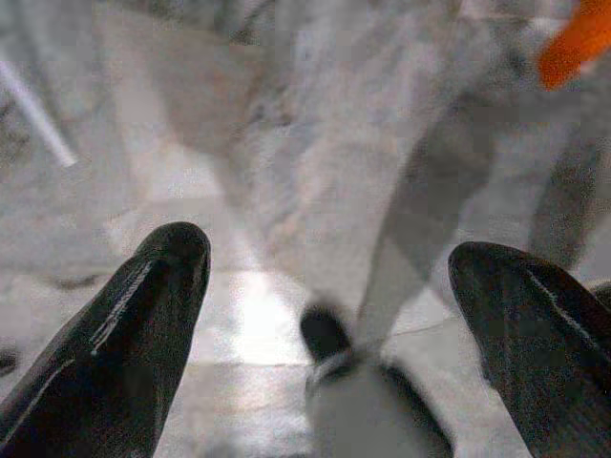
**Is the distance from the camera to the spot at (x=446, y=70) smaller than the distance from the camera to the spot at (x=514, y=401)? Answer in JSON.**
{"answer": false}

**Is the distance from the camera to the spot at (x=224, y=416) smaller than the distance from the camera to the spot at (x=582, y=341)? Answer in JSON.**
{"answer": false}

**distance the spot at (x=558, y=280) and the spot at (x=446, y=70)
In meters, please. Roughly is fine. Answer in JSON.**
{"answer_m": 0.69}

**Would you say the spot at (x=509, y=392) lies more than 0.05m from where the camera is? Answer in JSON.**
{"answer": true}

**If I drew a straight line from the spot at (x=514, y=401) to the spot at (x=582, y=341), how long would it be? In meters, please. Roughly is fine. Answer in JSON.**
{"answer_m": 0.02}

